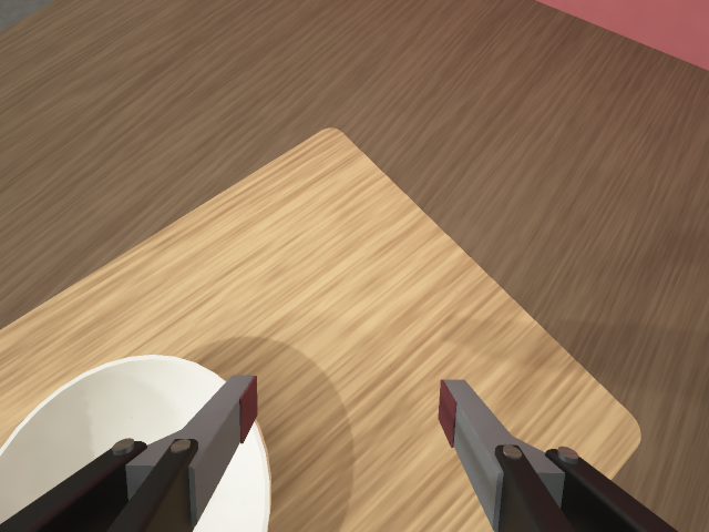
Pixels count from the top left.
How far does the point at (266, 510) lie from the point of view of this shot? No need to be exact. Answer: About 18 centimeters
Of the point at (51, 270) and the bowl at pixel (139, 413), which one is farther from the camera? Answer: The point at (51, 270)
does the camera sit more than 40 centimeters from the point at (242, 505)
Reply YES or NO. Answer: NO
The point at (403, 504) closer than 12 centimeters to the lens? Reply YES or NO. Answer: NO
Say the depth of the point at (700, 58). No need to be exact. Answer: About 37 centimeters
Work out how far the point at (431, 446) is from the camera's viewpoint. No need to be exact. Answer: About 24 centimeters
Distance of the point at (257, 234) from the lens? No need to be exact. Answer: About 30 centimeters
